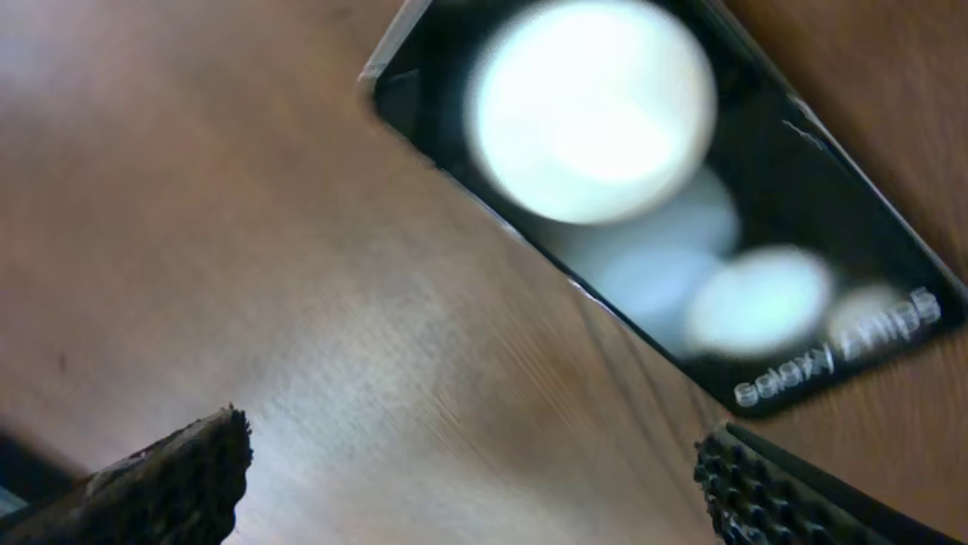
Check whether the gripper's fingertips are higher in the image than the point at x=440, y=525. Yes.
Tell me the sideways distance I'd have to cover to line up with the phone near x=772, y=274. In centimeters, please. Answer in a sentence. I'd say 8.5 cm to the right.
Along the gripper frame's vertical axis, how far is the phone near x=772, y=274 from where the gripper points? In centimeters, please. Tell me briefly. 0.9 cm up relative to the gripper axis.
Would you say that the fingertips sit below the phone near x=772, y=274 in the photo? Yes.
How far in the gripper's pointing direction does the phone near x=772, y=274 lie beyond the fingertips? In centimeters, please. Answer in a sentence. That'd be 5.7 cm.
